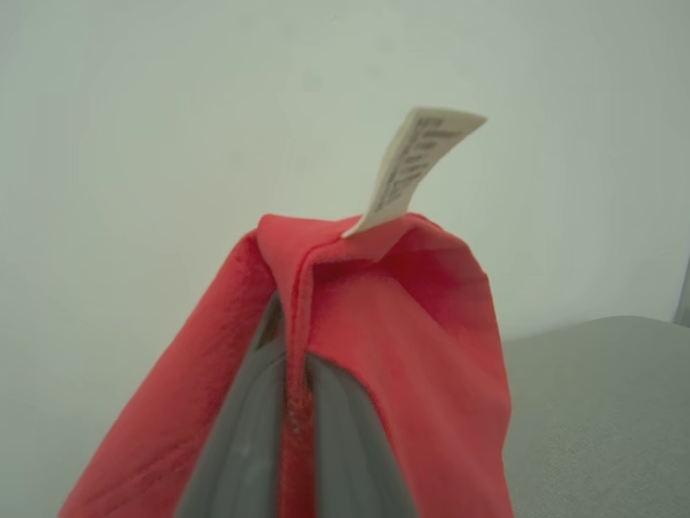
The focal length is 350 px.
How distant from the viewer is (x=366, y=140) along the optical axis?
1.763ft

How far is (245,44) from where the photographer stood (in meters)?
0.446

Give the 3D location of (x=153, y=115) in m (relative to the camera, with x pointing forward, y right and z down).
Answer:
(0.424, -0.234, -0.176)

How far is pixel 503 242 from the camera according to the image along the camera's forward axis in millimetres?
629

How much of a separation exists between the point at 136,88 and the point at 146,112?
2.8cm

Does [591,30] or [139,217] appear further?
[591,30]

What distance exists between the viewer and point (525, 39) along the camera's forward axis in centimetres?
57.7

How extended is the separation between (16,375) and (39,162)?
285 millimetres

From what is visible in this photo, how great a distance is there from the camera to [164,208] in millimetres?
453

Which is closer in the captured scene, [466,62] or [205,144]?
[205,144]

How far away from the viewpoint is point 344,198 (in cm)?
54.6

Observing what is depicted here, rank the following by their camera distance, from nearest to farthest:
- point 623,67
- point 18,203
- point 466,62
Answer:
point 18,203 < point 466,62 < point 623,67

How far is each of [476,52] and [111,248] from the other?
58.8 centimetres

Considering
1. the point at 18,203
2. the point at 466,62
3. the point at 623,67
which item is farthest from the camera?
the point at 623,67

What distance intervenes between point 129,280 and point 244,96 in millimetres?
287

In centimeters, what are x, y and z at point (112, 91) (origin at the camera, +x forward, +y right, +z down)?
(40.0, -27.2, -19.7)

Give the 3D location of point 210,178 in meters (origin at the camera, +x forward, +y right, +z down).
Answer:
(0.468, -0.180, -0.108)

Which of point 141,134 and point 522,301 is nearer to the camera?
point 141,134

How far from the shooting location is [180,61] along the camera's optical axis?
42.1cm

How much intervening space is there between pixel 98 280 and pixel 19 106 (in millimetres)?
216

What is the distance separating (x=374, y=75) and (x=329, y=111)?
3.26 inches

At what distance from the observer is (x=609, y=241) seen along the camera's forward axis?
76.1 cm

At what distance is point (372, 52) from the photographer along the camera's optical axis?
0.509m
